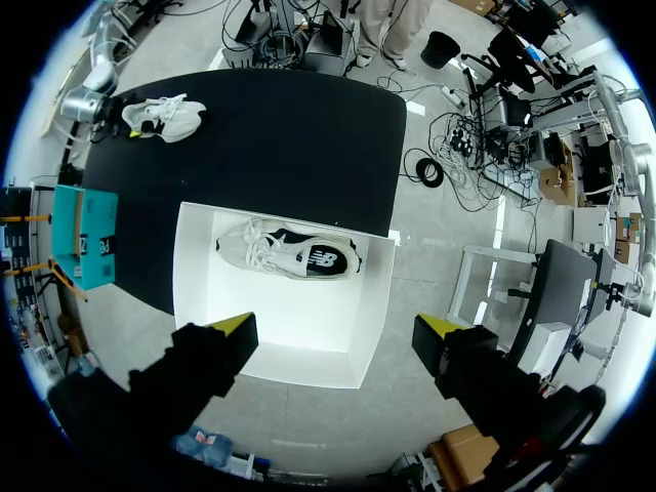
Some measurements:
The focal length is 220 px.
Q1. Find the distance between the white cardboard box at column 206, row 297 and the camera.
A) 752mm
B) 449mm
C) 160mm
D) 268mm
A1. B

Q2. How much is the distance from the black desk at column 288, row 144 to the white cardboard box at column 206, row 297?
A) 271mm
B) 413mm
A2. B

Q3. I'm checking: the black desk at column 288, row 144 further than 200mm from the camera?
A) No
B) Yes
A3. B

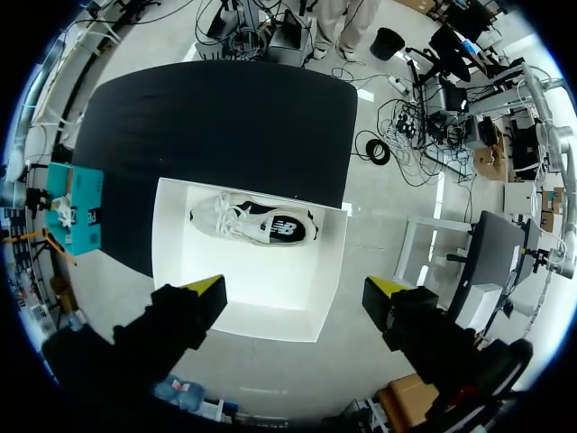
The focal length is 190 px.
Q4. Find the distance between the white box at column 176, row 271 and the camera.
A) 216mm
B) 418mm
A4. B

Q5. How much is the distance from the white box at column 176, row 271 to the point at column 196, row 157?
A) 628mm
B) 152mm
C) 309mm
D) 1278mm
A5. C

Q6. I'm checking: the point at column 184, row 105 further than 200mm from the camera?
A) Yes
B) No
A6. A

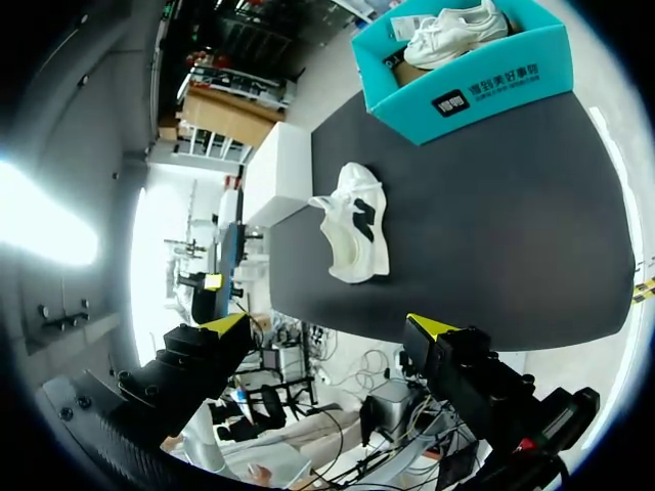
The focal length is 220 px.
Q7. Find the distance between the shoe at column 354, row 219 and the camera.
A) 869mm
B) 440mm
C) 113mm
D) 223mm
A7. B

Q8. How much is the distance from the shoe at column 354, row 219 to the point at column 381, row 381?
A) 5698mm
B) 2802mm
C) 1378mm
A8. C

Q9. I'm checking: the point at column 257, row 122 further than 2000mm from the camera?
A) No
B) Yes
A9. B

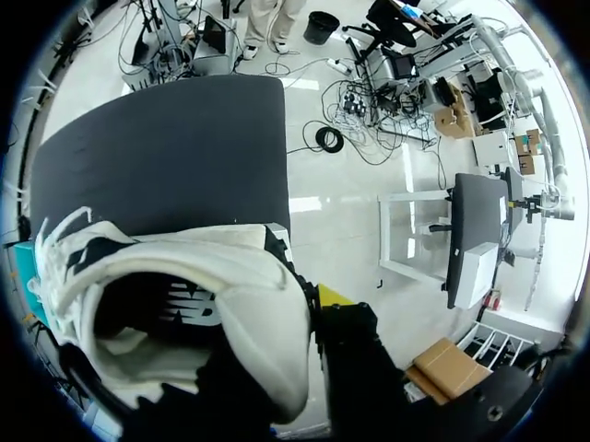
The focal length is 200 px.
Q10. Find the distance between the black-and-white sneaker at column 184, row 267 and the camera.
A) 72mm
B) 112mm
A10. A

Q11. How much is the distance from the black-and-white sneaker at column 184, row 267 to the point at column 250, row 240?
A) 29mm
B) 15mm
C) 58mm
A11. C

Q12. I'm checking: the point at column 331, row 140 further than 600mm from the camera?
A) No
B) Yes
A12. B

